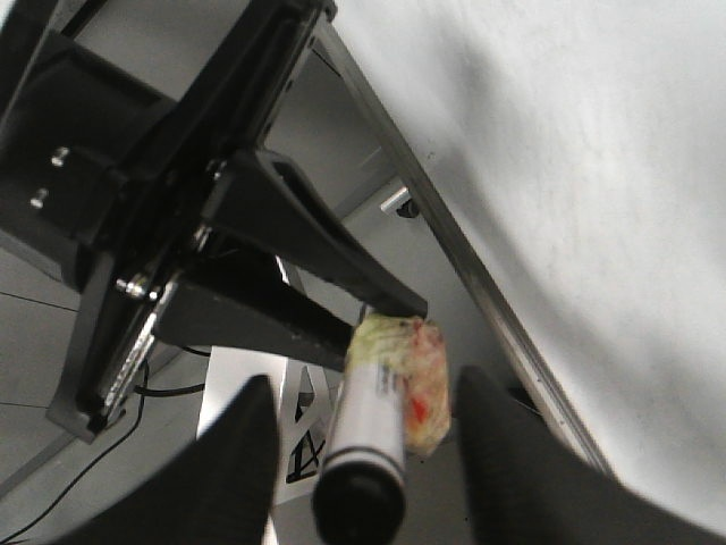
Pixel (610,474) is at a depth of 217 mm.
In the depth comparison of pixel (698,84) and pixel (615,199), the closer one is pixel (698,84).
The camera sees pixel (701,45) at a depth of 139 mm.
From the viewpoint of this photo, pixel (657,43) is 151 mm away.
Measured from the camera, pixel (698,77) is 142 mm away.
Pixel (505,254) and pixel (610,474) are 97 mm apart.
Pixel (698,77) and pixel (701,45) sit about 8 mm from each other.
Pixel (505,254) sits 251 mm from the camera.
